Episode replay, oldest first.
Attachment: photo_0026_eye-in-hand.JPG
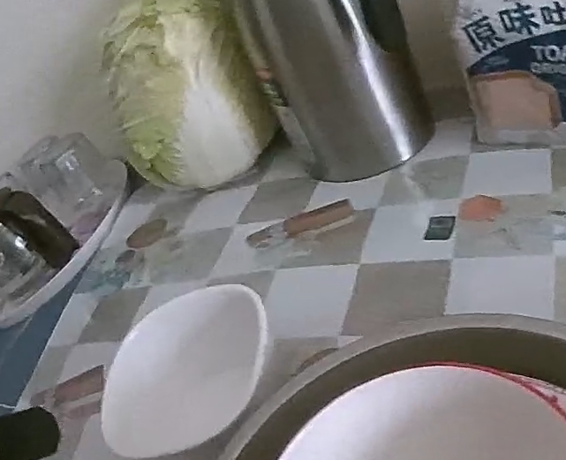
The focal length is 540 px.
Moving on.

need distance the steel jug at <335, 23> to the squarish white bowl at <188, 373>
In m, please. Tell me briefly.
Somewhere around 0.276 meters.

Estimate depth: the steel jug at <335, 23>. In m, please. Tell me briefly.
Around 0.395 meters.

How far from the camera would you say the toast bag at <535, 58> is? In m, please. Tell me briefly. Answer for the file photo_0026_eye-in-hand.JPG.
Close to 0.347 meters.

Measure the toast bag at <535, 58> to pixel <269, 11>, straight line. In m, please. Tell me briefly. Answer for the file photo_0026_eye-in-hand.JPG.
About 0.196 meters.

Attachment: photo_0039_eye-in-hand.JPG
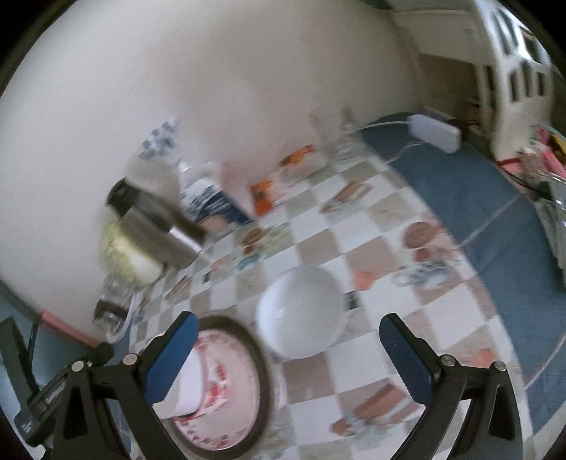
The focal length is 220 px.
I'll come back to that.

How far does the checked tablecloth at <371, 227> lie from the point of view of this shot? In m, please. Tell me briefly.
The checked tablecloth at <371, 227> sits about 0.316 meters away.

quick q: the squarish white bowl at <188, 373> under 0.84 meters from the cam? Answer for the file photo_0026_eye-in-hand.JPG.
yes

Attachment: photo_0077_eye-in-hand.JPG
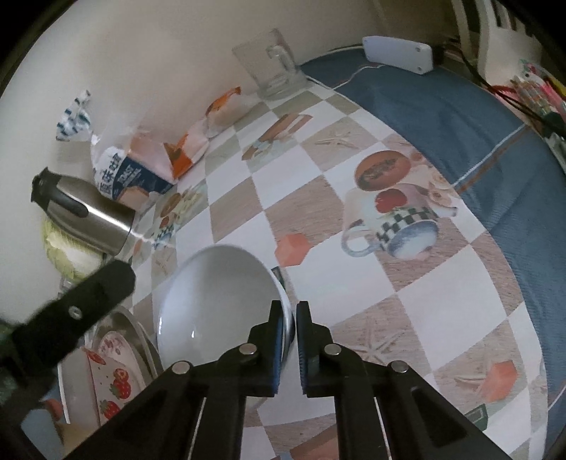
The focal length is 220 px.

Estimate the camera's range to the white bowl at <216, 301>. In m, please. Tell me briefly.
The depth is 0.153 meters.

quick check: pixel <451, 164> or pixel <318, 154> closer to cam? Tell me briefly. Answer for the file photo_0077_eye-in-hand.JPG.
Pixel <451, 164> is in front.

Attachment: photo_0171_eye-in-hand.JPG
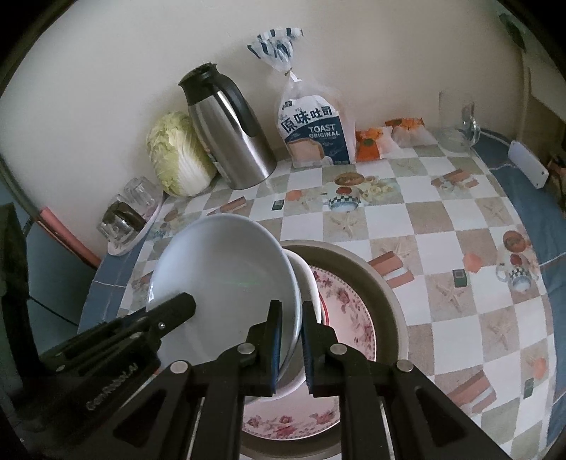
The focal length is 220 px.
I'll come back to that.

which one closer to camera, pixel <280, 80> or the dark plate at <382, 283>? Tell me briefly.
The dark plate at <382, 283> is closest.

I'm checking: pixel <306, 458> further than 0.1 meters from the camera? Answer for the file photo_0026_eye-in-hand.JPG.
yes

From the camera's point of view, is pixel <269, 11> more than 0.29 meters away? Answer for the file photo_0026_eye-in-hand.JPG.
yes

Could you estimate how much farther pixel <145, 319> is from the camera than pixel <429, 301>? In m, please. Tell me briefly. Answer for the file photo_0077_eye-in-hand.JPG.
Pixel <145, 319> is 0.130 meters farther back.

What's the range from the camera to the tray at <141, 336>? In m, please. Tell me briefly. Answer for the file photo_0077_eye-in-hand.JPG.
I'd say 0.149 meters.

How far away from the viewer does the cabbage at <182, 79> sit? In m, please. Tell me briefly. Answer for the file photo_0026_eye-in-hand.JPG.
It's roughly 0.454 meters from the lens.

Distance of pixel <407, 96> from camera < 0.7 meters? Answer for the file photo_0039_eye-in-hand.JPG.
yes

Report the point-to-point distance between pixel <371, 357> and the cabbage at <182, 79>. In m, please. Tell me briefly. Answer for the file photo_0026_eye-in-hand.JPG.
0.313 meters

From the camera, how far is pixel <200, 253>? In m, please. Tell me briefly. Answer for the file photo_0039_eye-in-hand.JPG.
0.525 meters, roughly.

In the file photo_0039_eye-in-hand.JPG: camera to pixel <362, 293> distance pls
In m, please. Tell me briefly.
It's about 0.271 meters away.

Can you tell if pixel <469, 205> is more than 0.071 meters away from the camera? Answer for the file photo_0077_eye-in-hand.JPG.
yes

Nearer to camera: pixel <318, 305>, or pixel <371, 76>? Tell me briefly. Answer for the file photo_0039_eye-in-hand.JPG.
Pixel <318, 305> is nearer the lens.

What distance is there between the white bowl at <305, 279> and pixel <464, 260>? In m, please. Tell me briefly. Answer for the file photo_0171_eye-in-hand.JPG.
Roughly 0.238 meters in a straight line.

